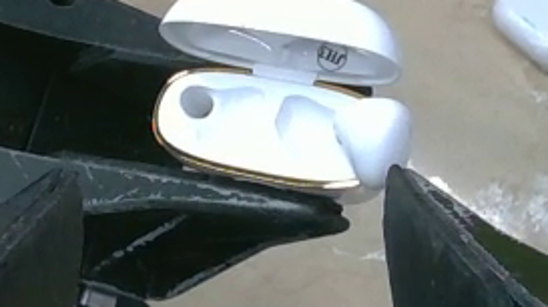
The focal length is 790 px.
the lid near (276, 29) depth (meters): 0.163
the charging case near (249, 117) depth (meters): 0.172
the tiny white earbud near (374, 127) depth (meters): 0.154
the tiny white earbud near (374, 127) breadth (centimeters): 1.4
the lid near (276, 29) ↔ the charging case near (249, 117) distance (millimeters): 21
